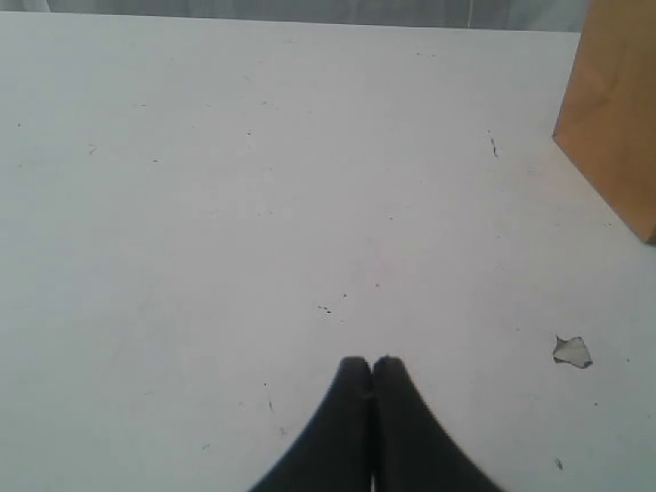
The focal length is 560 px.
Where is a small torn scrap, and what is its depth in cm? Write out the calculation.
Position in the image: (572, 351)
Edge pixels: (553, 352), (588, 352)
Size in pixels = 588 − 553 = 35 px
Physical size ≈ 1.9 cm
Depth = focal length × physical size ÷ size in pixels = 560 × 1.9 ÷ 35 = 30.4 cm
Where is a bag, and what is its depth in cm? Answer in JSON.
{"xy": [642, 126], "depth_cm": 35.8}
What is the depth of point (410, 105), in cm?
52.8
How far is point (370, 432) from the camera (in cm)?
8.9
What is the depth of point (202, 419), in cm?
26.9
